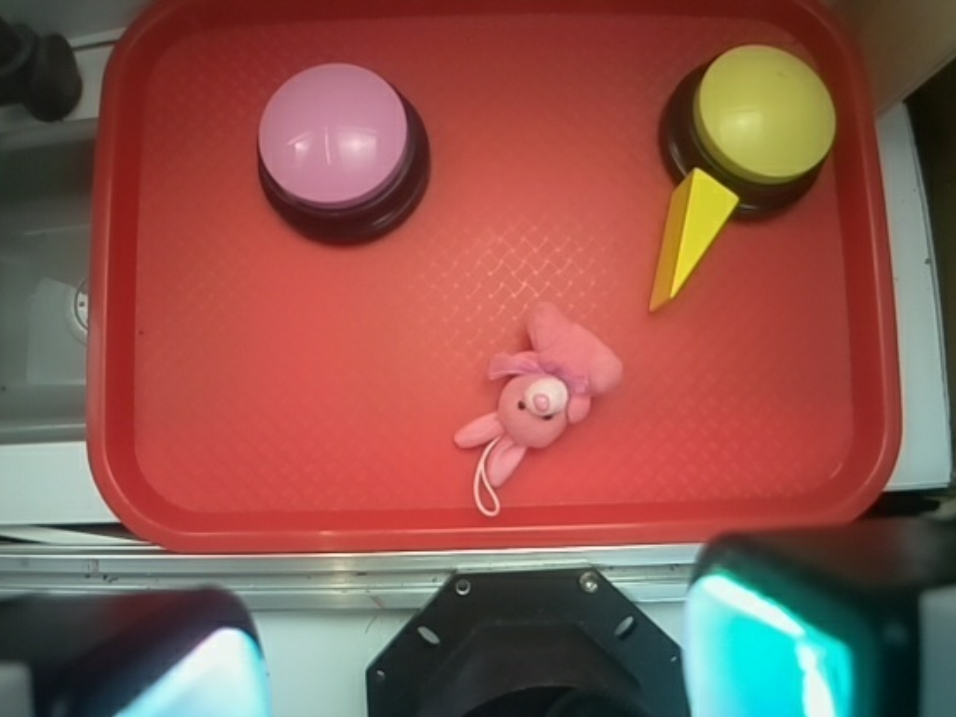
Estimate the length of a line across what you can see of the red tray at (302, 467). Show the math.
Physical span ≈ 40.5 cm
Opposite edges: (92, 276), (889, 276)
Apparent span = 889 - 92 = 797 px
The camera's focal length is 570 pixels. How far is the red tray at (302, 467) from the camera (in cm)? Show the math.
Distance = focal length × physical span / apparent span = 570 × 40.5 / 797 = 29.0 cm
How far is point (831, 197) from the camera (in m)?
0.295
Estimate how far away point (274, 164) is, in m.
0.257
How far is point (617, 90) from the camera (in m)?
0.293
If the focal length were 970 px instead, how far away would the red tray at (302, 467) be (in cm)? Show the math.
Distance = focal length × physical span / apparent span = 970 × 40.5 / 797 = 49.3 cm
